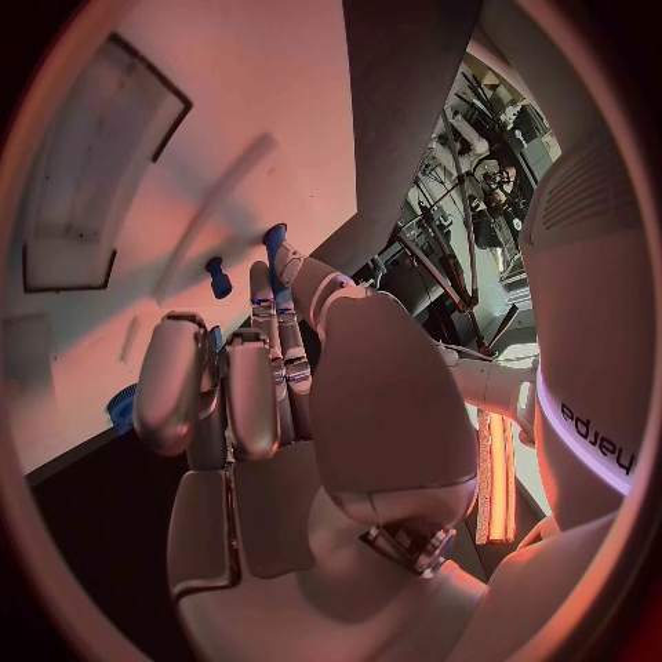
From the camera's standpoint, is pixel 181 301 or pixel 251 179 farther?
pixel 181 301

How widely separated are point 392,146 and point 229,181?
157 millimetres

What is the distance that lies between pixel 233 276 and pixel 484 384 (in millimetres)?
491

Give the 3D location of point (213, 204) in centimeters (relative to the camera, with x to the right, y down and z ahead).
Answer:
(-5.8, -5.2, 7.7)

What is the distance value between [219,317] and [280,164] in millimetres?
145

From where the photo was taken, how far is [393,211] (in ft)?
1.075

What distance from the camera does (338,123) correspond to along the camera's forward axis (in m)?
0.087

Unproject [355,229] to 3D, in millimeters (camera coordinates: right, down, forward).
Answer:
(47, -128, 275)

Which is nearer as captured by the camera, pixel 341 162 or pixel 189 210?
pixel 189 210

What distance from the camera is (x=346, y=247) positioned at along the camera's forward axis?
12.88 inches

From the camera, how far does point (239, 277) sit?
0.151 m

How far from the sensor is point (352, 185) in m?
0.160

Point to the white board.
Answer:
(207, 124)

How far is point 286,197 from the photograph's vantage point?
115 millimetres

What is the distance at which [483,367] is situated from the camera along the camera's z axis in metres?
0.338

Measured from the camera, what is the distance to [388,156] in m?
0.153

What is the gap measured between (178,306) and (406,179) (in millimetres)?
312
